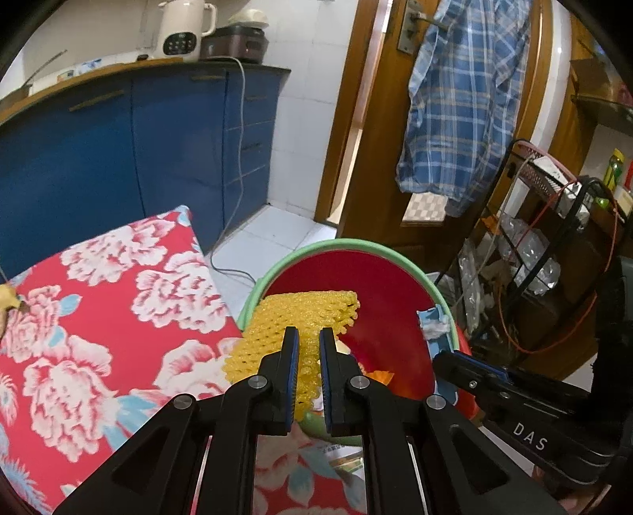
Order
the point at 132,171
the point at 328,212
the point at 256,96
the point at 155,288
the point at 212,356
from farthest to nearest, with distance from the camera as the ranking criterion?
the point at 328,212, the point at 256,96, the point at 132,171, the point at 155,288, the point at 212,356

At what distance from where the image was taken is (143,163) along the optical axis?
50.1cm

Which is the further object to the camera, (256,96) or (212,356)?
(256,96)

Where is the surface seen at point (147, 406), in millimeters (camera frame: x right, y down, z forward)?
(-121, 100, 130)

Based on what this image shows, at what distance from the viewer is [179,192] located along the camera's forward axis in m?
0.69

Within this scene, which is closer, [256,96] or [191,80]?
[191,80]

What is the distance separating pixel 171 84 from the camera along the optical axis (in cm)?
43.7

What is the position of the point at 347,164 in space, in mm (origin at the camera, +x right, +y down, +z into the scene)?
(187, -544, 1162)

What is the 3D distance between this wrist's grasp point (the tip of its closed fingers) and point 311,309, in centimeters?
1.5

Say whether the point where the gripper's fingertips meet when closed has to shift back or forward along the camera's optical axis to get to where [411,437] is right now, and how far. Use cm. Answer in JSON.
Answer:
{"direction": "back", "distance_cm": 6.8}

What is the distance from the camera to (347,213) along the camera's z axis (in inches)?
28.15

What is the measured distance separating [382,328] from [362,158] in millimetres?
445

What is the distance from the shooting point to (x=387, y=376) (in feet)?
1.20

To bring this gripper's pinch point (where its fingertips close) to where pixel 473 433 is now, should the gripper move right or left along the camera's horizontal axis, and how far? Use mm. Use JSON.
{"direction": "right", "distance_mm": 48}

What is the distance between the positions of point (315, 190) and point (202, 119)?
0.71 meters

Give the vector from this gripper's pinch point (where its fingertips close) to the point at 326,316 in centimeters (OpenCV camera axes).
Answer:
(0.9, -1.0, 0.1)

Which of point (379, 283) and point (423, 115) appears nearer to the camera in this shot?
point (379, 283)

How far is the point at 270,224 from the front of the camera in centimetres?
123.4

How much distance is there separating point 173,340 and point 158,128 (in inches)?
24.66

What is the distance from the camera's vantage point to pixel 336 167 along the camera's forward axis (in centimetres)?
109.3

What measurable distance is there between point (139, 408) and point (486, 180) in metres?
0.96

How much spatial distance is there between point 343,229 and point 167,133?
24.27 inches

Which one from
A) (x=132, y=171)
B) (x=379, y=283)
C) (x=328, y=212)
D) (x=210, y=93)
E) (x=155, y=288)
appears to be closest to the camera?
(x=155, y=288)

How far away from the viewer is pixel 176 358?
165 mm

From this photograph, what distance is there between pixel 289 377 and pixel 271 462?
101mm

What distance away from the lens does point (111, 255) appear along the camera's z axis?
0.741ft

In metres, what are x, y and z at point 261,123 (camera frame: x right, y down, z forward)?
(-0.221, -0.663, 0.936)
